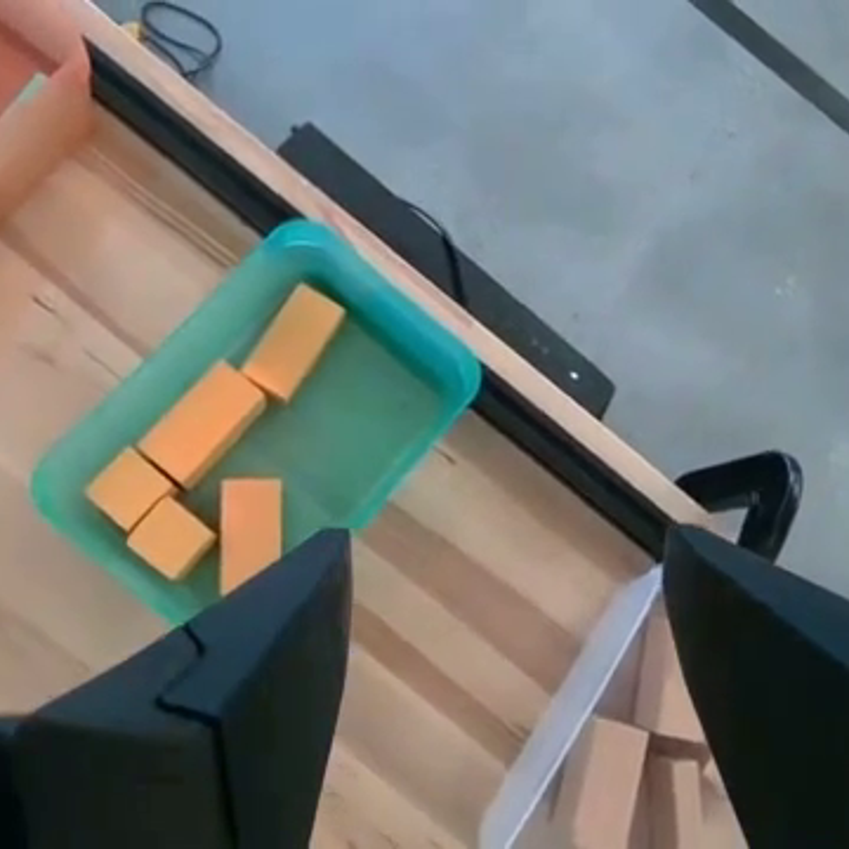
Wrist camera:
pointing line of jaws within 3.6cm of the teal bin located at 430,352
(A) No (B) Yes
A

How far is the teal bin located at 430,352 beyond where the jaws currently end, along the gripper axis?
(A) 15.4cm (B) 29.3cm
B

